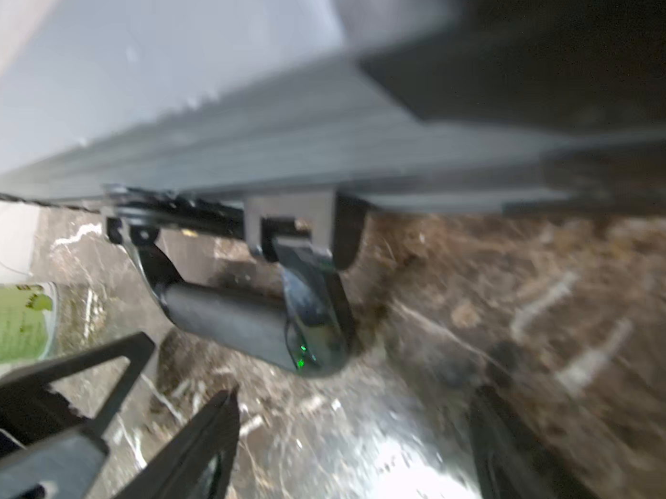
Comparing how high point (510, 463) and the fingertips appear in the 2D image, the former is lower.
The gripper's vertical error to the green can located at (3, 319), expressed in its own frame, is 4.7 inches down.
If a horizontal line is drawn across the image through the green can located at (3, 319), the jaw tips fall below it.
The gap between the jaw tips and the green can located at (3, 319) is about 15.1 inches.
